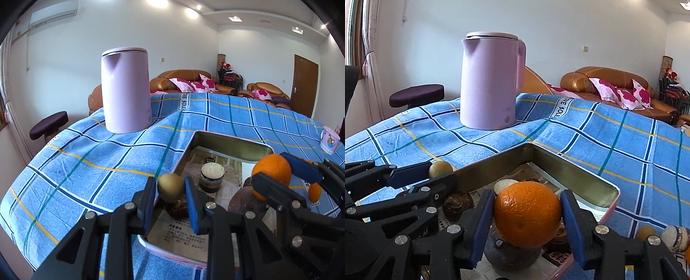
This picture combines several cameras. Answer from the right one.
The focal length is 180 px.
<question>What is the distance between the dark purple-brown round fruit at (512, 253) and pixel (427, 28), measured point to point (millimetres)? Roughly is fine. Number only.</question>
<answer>2344</answer>
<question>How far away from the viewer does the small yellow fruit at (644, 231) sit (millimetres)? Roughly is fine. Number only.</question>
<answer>147</answer>
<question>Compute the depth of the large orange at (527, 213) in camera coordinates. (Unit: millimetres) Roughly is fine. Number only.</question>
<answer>100</answer>
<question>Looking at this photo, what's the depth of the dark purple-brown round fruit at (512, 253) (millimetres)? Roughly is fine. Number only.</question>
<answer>121</answer>
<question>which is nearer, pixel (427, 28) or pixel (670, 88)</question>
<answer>pixel (427, 28)</answer>
